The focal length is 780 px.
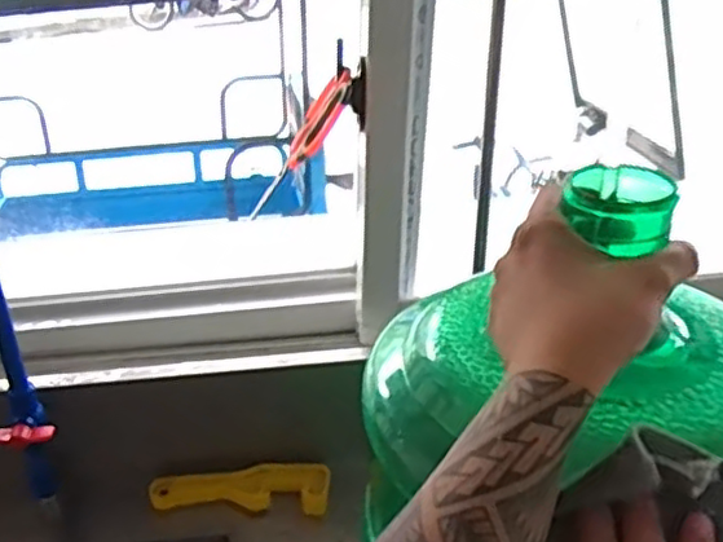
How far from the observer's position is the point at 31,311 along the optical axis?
0.854m

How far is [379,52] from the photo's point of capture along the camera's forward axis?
73.1 centimetres

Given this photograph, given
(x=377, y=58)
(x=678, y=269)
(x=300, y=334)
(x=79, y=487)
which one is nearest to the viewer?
(x=678, y=269)

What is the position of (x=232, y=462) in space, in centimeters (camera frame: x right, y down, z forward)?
(-14.4, 21.4, 85.7)

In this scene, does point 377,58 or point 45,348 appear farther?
point 45,348

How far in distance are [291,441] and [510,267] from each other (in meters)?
0.491

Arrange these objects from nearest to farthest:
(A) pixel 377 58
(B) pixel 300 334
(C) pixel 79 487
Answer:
(A) pixel 377 58 → (C) pixel 79 487 → (B) pixel 300 334

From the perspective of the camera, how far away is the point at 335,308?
0.908 m

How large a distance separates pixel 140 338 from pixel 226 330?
0.337ft

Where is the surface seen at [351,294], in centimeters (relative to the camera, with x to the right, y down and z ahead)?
(-1.5, 2.7, 90.7)

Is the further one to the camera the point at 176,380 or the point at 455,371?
the point at 176,380

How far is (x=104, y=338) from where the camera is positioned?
87.6cm

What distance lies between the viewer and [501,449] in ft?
1.183

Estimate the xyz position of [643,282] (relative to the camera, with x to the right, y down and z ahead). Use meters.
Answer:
(0.131, 0.006, 0.408)

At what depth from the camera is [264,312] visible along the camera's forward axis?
913 millimetres

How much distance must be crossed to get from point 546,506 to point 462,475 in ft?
0.140

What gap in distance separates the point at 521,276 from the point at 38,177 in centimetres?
256.8

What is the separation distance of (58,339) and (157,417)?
0.490 feet

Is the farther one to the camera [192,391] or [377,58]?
[192,391]

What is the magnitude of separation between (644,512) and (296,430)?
1.714 ft

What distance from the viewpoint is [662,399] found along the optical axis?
0.438 metres

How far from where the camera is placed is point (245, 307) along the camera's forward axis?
3.005ft

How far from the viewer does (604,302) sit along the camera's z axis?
1.314 feet
